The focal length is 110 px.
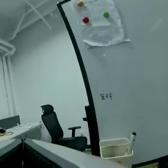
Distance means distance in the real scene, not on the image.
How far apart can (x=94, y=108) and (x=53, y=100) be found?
6.850 feet

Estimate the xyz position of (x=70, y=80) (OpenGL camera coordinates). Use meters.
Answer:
(-0.294, 0.064, -2.486)

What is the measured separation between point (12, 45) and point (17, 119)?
1957mm

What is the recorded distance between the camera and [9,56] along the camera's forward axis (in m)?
2.531

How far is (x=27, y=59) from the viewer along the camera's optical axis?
2558 millimetres

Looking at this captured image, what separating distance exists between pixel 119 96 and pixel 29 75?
98.26 inches

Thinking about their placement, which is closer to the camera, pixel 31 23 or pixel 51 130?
pixel 51 130

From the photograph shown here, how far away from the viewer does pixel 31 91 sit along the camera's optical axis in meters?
2.489

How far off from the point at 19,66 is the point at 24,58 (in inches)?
10.34

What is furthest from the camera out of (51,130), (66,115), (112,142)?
(66,115)

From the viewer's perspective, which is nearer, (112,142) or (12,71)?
(112,142)

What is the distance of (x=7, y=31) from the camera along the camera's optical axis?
2442 millimetres

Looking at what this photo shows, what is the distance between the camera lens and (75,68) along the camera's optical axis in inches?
98.62

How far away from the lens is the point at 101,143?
19.68 inches

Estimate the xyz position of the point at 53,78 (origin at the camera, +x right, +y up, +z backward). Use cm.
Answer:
(-66.3, 13.6, -250.1)

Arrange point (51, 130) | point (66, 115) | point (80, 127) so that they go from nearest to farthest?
point (51, 130) → point (80, 127) → point (66, 115)

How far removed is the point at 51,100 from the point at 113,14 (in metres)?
2.228

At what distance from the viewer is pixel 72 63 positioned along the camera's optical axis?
99.25 inches

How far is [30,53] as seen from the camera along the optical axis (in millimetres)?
2575

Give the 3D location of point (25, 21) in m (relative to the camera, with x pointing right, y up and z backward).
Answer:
(-1.372, 1.723, -2.470)

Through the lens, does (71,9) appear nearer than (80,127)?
Yes

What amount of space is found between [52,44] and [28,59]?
0.731 metres

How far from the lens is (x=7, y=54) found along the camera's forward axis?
2406 millimetres
